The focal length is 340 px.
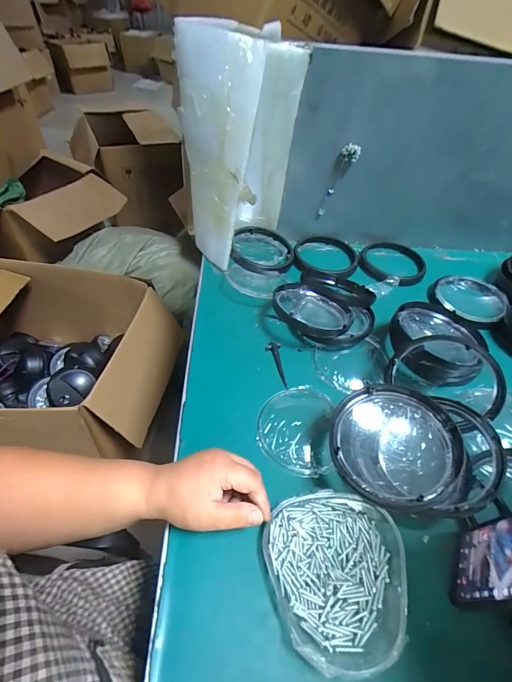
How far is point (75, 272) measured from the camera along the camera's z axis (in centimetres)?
104.0

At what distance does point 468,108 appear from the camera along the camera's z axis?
1.972ft

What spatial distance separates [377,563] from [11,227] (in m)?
1.585

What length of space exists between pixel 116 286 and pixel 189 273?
0.420 metres

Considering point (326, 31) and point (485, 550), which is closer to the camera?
point (485, 550)

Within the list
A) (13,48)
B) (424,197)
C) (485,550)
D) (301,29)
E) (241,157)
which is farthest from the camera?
(13,48)

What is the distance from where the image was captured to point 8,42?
1.311 metres

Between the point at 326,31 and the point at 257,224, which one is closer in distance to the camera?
the point at 257,224

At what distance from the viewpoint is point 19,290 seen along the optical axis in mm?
1095

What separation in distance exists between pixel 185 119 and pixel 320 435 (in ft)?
1.912

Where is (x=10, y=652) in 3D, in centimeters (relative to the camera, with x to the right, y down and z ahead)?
(-15.8, 20.1, 22.1)

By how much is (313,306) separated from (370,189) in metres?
0.292

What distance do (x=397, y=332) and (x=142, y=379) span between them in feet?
2.598

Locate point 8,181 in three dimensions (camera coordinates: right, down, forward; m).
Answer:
(-0.953, -0.617, 1.324)

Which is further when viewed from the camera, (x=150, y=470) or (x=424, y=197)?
(x=424, y=197)

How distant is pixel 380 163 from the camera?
0.659 metres

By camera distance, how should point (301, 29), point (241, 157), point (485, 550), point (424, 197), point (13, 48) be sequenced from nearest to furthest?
1. point (485, 550)
2. point (241, 157)
3. point (424, 197)
4. point (301, 29)
5. point (13, 48)

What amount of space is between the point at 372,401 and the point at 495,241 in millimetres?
633

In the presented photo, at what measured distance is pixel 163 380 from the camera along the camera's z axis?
110.4cm

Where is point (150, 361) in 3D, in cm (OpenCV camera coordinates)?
(-33.0, 6.4, 106.9)

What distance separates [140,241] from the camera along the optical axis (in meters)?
1.451

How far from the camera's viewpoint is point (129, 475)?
35.5 cm

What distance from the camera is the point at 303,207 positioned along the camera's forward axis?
722 millimetres
